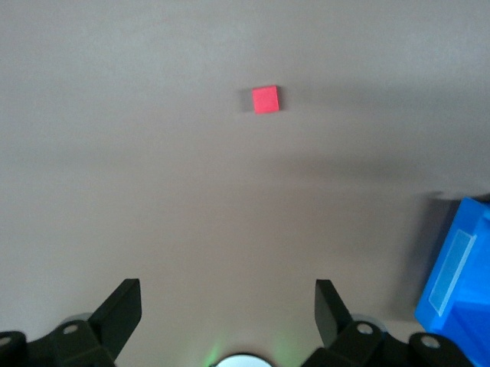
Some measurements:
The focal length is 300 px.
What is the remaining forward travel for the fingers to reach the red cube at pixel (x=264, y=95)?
The red cube at pixel (x=264, y=95): 27.6 centimetres.
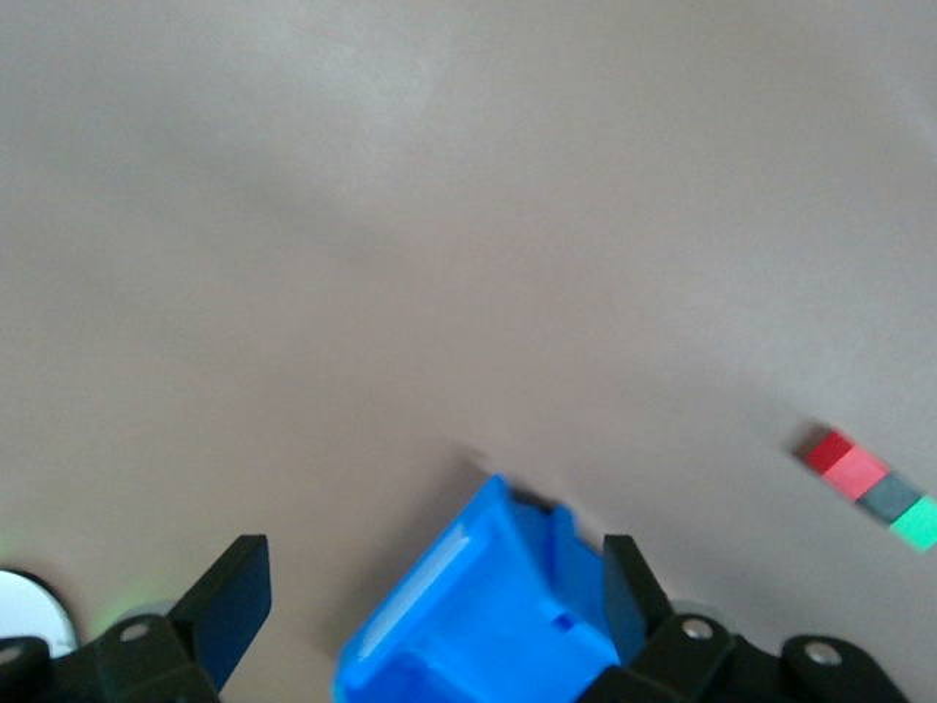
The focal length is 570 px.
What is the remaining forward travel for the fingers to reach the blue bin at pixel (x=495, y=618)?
The blue bin at pixel (x=495, y=618): 37.5 centimetres.
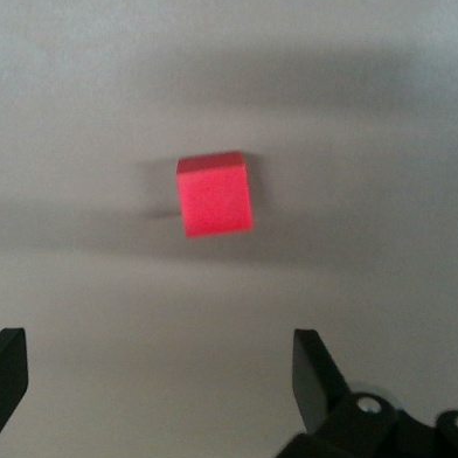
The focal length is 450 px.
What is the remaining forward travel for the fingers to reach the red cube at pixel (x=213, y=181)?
The red cube at pixel (x=213, y=181): 6.6 centimetres.
